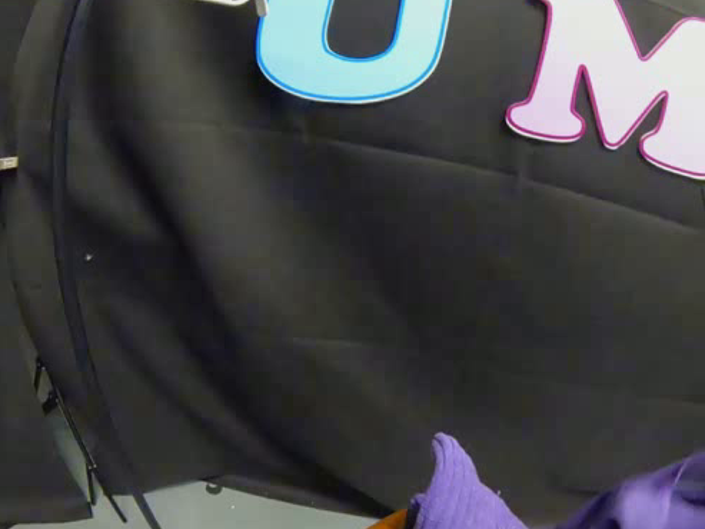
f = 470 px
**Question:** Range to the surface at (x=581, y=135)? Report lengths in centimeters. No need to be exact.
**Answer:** About 50 centimeters.

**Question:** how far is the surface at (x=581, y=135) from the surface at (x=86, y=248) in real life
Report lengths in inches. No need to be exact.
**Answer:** About 31 inches.

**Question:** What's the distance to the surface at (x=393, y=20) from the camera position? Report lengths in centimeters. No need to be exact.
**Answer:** About 52 centimeters.

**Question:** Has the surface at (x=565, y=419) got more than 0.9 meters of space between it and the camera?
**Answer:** Nope.

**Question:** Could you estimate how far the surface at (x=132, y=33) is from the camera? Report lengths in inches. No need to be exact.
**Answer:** About 23 inches.

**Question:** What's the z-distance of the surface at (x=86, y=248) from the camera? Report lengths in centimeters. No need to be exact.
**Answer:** About 71 centimeters.

